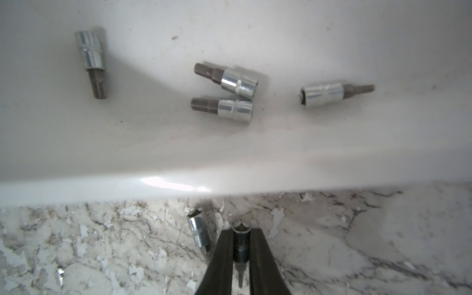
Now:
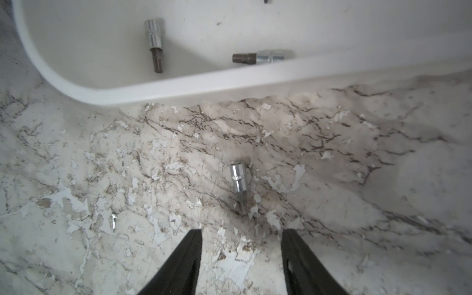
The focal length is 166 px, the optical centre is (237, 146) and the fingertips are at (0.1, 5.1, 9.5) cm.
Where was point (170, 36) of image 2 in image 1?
[113, 50]
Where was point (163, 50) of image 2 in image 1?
[105, 69]
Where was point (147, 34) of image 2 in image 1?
[80, 50]
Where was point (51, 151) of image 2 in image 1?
out of view
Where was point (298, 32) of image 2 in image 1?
[272, 52]
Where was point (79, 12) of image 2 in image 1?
out of view
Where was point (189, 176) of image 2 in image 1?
[150, 223]
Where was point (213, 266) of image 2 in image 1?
out of view
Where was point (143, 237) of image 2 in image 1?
[99, 293]
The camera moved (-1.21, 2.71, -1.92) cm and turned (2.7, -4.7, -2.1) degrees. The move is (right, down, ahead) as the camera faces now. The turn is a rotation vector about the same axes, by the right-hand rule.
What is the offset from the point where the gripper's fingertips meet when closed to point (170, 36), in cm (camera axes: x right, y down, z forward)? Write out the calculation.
Match in image 1: (113, 50)
Lens distortion: small
Without the rotation = (113, 50) rotated by (-2.7, 4.7, 2.1) degrees = (139, 61)
Shift in x = 139 - 170 = -31 px
Pixels from centre = 139 - 237 = -98 px
Depth = (focal length * move right - pixels from centre * move ahead) / shift = (166 * (-1.21) - (-98) * (-1.92)) / (-31) = (-200.86 - 188.16) / (-31) = -389.02 / (-31) = 12.5 cm
Right of the camera ≈ -5.0 cm
Down from the camera ≈ -7.8 cm
Offset = (right, down, depth) - fingertips = (-5.0, -7.8, 12.5) - (0.1, 5.1, 9.5) = (-5.1, -12.9, 3.0) cm
Would closing now pinch that exact spot? no
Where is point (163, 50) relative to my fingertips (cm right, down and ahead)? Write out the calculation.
Match in image 1: (105, 69)
Lens distortion: small
Without the rotation = (105, 69) rotated by (-2.7, 4.7, 2.1) degrees = (131, 78)
Shift in x = 131 - 163 = -32 px
Pixels from centre = 131 - 237 = -106 px
Depth = (focal length * move right - pixels from centre * move ahead) / shift = (166 * (-1.21) - (-106) * (-1.92)) / (-32) = (-200.86 - 203.52) / (-32) = -404.38 / (-32) = 12.6 cm
Right of the camera ≈ -5.7 cm
Down from the camera ≈ -6.8 cm
Offset = (right, down, depth) - fingertips = (-5.7, -6.8, 12.6) - (0.1, 5.1, 9.5) = (-5.8, -11.9, 3.1) cm
Would closing now pinch that exact spot? no
